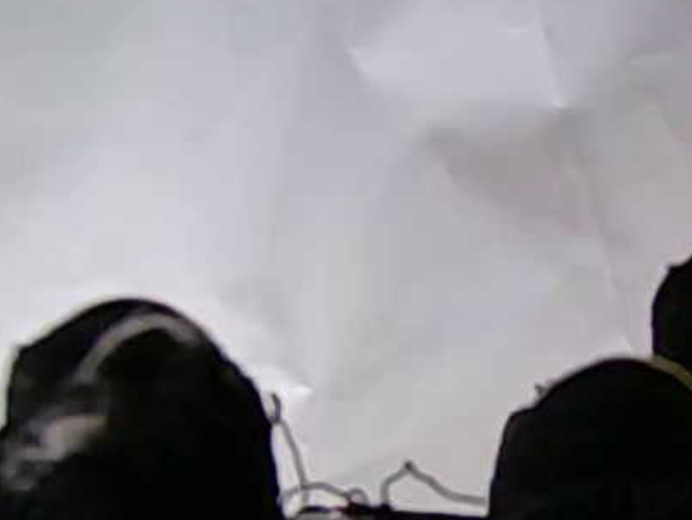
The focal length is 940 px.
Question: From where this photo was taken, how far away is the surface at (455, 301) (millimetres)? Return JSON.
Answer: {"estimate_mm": 750}

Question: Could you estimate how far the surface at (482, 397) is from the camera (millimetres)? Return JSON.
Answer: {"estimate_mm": 723}

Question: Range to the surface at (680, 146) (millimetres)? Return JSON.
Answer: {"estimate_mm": 734}

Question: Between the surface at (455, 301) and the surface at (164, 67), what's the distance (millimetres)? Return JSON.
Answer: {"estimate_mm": 267}

